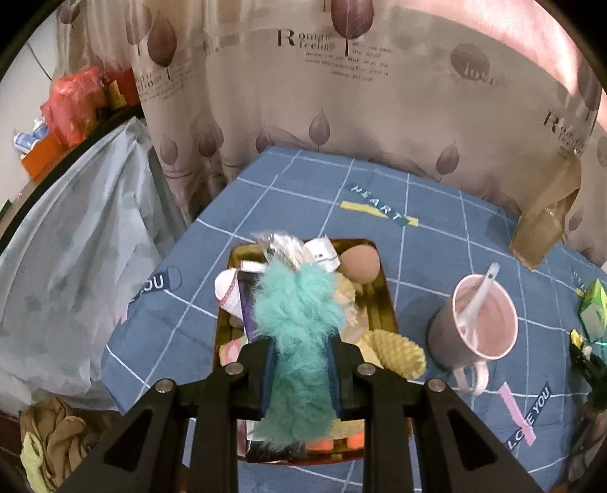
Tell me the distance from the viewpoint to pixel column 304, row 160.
46.7 cm.

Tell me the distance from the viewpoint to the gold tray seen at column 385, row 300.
22.9 cm.

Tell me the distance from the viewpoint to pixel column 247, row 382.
7.4 cm.

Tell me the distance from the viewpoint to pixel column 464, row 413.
4.7 cm.

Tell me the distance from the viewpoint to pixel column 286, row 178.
42.8 cm.

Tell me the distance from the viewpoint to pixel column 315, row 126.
44.3 cm.

